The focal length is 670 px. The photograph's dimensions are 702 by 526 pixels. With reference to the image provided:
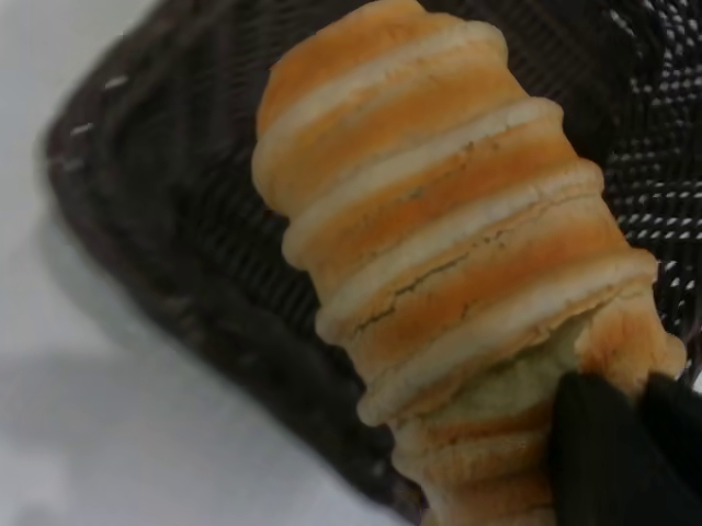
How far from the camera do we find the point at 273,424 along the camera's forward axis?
28.0cm

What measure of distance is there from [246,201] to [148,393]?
0.283 ft

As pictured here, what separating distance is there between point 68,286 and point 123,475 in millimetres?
75

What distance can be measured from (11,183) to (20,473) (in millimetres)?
109

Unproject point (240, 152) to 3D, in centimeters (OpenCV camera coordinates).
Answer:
(-4.8, -4.9, 27.7)

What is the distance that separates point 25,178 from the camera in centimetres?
26.1

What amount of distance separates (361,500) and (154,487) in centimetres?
8.5

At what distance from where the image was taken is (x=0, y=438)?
0.807 ft

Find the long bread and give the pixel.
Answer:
(439, 240)

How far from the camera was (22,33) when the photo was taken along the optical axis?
0.268 m

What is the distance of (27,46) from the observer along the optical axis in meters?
0.268

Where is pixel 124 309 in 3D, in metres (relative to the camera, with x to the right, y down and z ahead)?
(-0.092, 0.015, 0.267)

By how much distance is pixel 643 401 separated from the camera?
0.357 feet

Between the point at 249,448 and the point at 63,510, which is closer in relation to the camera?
the point at 63,510

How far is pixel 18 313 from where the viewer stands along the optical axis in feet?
0.833

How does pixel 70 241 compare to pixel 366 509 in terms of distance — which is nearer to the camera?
pixel 70 241

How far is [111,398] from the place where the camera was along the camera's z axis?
0.855 ft

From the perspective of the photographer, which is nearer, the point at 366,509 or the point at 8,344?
the point at 8,344
